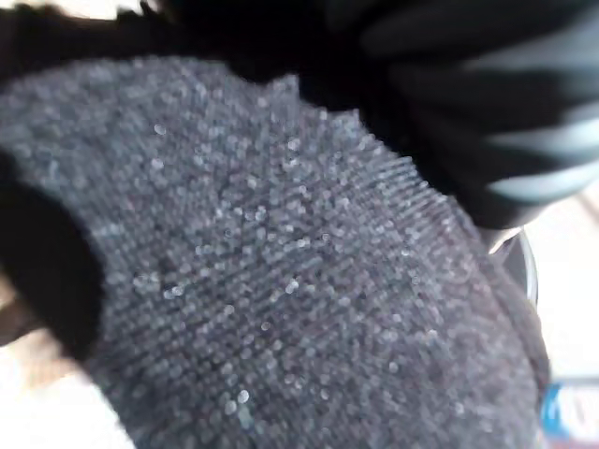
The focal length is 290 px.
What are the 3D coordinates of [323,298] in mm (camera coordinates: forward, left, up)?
(62, -4, -12)

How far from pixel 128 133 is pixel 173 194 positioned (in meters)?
0.018

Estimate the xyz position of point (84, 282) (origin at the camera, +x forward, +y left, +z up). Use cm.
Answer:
(5.3, 4.0, -0.8)

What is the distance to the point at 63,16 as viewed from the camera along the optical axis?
68 mm

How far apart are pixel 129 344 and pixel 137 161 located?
3.7 centimetres

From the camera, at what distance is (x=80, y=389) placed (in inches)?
2.64

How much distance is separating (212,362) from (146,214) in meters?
0.032

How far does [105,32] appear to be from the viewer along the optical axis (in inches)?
2.76

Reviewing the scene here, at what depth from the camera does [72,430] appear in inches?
2.64

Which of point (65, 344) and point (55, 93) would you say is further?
point (55, 93)

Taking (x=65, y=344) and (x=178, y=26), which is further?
(x=178, y=26)

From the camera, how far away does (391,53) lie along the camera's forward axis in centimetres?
6.2

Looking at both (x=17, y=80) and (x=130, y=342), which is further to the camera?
(x=17, y=80)

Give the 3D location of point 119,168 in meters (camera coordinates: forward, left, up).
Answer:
(0.061, 0.039, 0.015)

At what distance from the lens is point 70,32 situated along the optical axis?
0.224 ft

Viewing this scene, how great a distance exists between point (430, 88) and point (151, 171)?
0.062 metres

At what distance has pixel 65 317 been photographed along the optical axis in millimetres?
51

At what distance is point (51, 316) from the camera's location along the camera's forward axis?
5.1 cm

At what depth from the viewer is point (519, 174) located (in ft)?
0.232

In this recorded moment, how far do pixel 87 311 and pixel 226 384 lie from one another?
0.028 m
